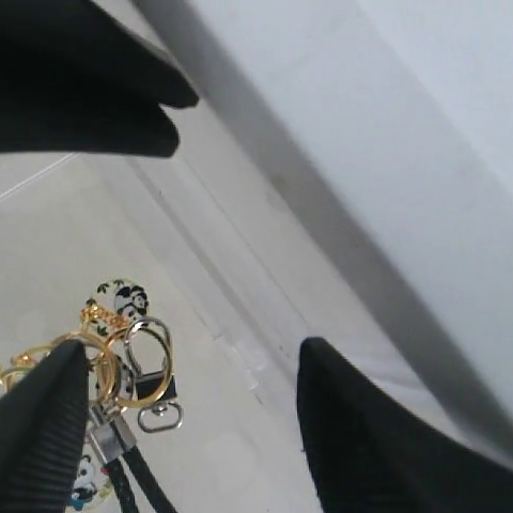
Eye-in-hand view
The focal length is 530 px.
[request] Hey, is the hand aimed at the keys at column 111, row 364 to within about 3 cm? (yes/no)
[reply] No.
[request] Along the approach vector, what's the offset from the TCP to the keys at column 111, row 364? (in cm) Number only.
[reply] 7.1
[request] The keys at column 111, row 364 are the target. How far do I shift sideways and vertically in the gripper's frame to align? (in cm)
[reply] left by 3.3, down by 4.6
